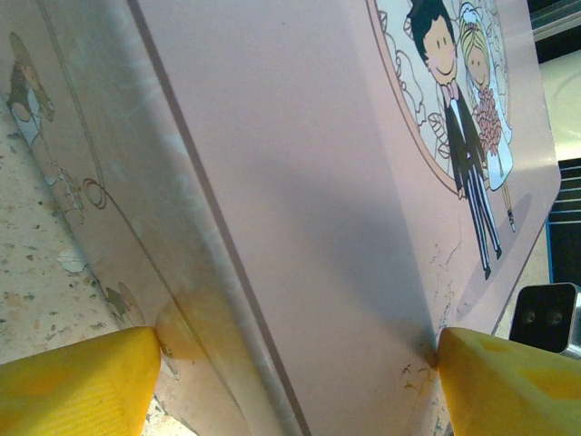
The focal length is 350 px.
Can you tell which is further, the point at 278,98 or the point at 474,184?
the point at 474,184

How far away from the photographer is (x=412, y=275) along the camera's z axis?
87 millimetres

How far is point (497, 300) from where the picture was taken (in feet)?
0.408

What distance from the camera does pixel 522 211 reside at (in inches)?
6.03

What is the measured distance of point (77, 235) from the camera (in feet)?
0.353

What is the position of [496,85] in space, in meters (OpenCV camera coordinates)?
(0.084, -0.053, 0.142)

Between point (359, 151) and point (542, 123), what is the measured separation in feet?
0.569

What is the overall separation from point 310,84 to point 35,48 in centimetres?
5.6

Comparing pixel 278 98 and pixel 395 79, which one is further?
pixel 395 79

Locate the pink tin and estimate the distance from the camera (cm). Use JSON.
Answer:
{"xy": [300, 182], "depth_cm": 6.5}

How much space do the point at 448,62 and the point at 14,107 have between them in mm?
129

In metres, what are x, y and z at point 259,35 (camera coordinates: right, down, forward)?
(-0.005, -0.032, 0.061)

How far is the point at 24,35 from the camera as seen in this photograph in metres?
0.073

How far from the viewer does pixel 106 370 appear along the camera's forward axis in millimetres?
71

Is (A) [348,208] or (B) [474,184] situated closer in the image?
(A) [348,208]

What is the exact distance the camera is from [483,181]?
0.123 metres

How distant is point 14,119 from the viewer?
0.341 ft

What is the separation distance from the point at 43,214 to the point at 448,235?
0.122 m
